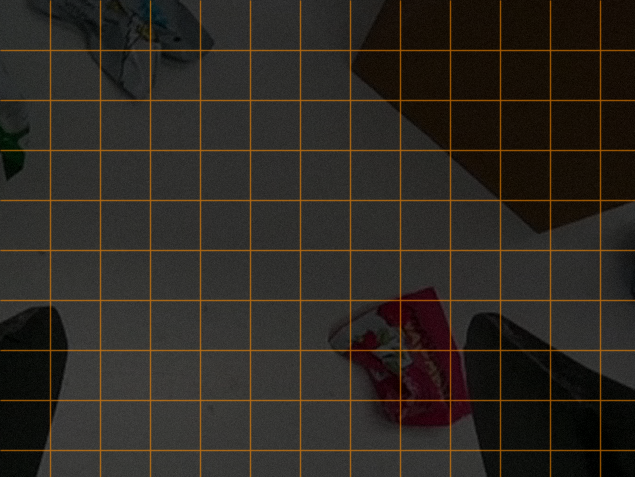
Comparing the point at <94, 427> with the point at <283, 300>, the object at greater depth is the point at <283, 300>.
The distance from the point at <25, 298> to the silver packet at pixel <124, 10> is 0.178 meters.
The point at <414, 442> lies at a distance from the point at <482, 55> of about 0.257 meters.
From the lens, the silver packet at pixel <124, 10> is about 0.423 meters away.
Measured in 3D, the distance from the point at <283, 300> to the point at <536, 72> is 0.224 meters.
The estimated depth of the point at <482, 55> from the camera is 0.491 meters.
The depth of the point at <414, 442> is 0.470 meters.
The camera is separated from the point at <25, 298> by 0.359 meters.
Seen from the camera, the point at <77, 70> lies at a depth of 0.412 meters.
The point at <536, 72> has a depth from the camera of 0.487 meters.
